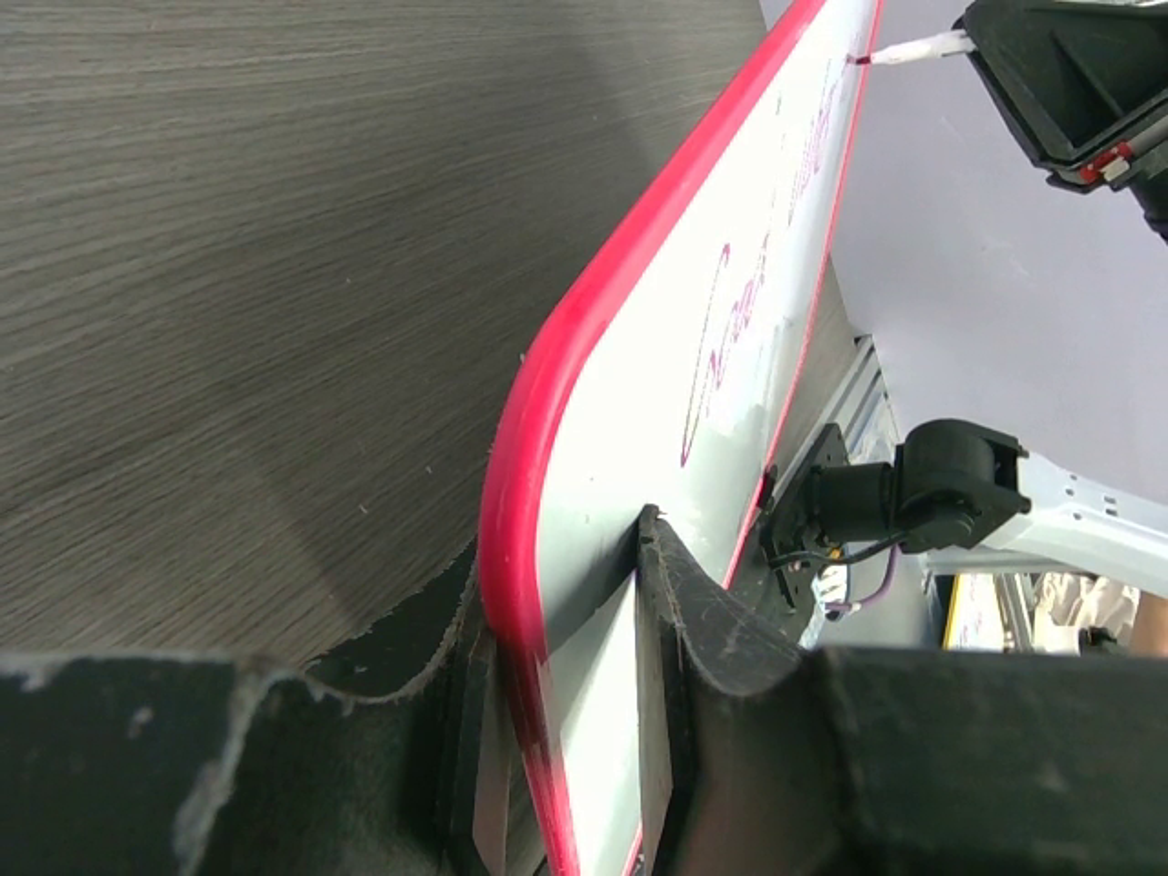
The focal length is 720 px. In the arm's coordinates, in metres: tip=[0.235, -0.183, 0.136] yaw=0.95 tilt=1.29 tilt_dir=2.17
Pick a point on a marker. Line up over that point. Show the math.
Marker: at (946, 44)
Where the gripper would land: (268, 562)
Error right in the picture ≈ 0.197 m
Error up in the picture ≈ 0.232 m
Picture right, in the arm's axes = (cos(yaw), sin(yaw)) = (cos(0.95), sin(0.95)) = (0.582, 0.813)
Picture up, in the arm's axes = (-sin(yaw), cos(yaw)) = (-0.813, 0.582)
Move = error right × picture right + error up × picture up = 0.197 × (0.582, 0.813) + 0.232 × (-0.813, 0.582) = (-0.074, 0.295) m
Target = tip + move = (0.235, -0.183) + (-0.074, 0.295) = (0.161, 0.112) m
Distance to move = √((-0.074)² + 0.295²) = 0.304 m
Lined up already (within 0.02 m)? 0.304 ≥ 0.02, so no
